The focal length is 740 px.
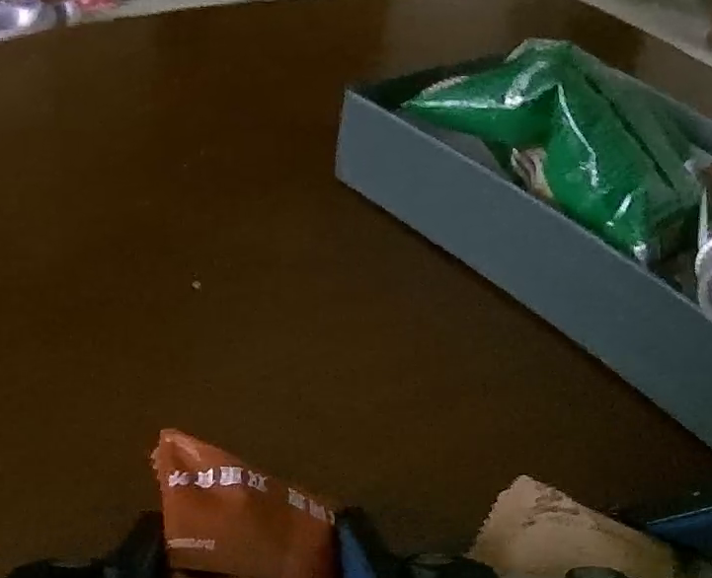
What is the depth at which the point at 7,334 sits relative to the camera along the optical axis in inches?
9.25

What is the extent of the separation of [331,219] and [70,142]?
13.8 cm

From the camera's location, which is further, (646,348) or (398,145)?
(398,145)

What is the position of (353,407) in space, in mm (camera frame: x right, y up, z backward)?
(-1, -38, -235)

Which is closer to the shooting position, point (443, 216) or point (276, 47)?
point (443, 216)

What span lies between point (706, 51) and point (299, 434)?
3.392m

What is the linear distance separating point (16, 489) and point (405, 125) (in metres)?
0.202

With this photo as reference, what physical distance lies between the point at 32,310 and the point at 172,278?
0.054 m

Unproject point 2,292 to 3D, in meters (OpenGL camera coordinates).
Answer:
(-0.129, 0.000, -0.251)

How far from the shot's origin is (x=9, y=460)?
0.196 meters

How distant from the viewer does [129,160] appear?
0.334 m

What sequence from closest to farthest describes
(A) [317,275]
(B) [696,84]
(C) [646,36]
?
(A) [317,275] → (B) [696,84] → (C) [646,36]

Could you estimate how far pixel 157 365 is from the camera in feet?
0.773

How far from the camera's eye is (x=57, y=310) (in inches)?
9.78

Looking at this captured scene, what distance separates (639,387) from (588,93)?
0.389 ft

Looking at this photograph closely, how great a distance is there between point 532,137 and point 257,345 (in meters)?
0.142

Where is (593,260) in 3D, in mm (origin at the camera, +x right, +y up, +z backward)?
(87, 11, -261)

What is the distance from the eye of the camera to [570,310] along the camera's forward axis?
27.6 cm

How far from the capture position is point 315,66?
0.450 meters

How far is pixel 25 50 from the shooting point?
431 millimetres

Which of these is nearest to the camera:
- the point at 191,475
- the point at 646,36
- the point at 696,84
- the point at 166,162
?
the point at 191,475

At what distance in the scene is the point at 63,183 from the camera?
1.024ft
